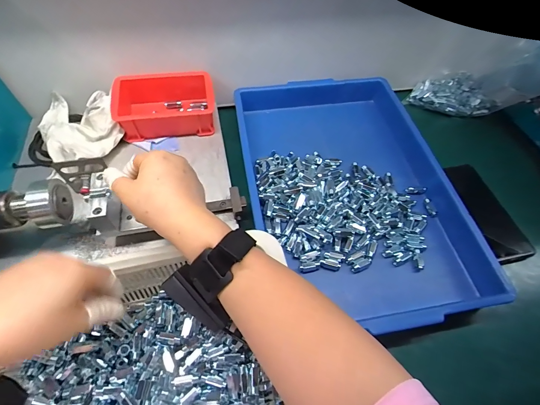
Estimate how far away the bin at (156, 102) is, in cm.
48.6
